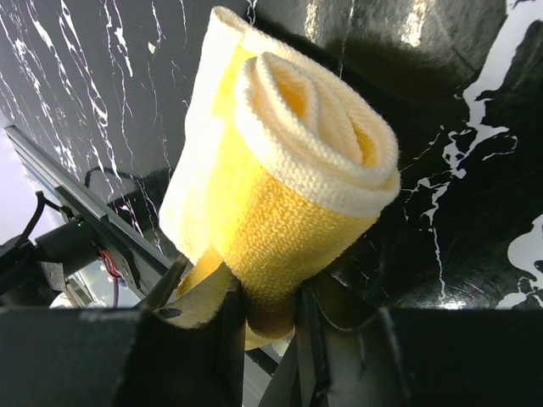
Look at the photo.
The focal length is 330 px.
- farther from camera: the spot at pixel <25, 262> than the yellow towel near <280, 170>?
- yep
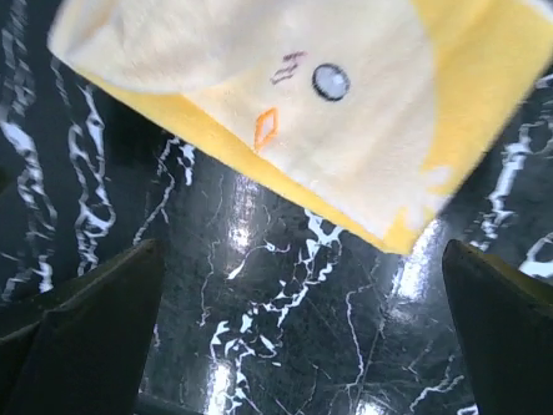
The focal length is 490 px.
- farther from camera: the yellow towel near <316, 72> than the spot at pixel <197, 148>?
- nope
